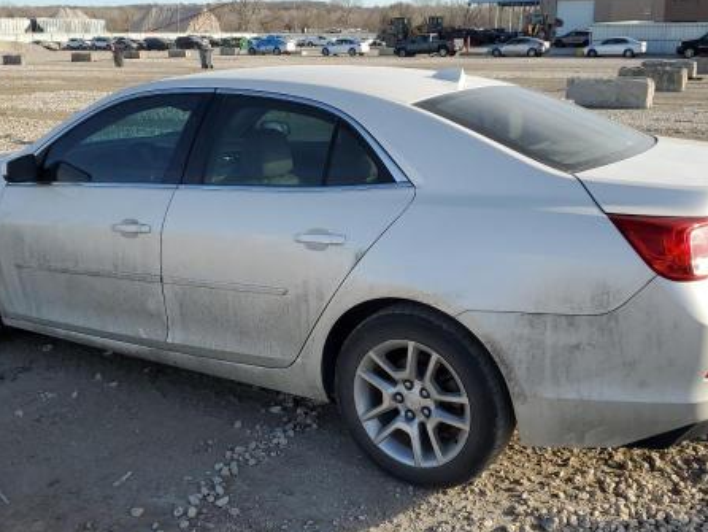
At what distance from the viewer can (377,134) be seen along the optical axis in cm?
347

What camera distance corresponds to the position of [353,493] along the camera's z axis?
3.45 metres

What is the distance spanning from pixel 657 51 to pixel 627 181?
61.4 metres

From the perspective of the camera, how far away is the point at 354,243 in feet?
10.9

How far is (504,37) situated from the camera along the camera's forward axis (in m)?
69.3

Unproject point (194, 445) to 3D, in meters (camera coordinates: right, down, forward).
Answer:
(-0.73, 0.82, 3.86)

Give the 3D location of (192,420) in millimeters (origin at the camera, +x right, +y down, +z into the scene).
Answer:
(-780, 746, 4111)

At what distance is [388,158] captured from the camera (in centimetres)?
341

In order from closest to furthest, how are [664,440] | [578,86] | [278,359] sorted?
[664,440]
[278,359]
[578,86]

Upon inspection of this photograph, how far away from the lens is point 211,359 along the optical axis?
12.8 feet

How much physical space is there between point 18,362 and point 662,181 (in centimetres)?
359

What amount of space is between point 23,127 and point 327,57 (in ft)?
154

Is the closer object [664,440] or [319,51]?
[664,440]

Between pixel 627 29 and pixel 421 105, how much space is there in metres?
62.6

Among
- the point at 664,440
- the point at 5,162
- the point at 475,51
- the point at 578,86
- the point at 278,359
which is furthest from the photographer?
the point at 475,51

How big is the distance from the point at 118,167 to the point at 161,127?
31 cm

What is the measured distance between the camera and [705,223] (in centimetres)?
290

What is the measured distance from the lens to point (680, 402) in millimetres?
2944

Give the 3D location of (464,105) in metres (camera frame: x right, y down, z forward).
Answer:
(0.48, -0.69, 3.64)

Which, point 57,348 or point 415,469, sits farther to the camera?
point 57,348

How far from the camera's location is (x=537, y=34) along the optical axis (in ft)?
242

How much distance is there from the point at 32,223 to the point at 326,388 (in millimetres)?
1886

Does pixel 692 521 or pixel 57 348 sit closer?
pixel 692 521
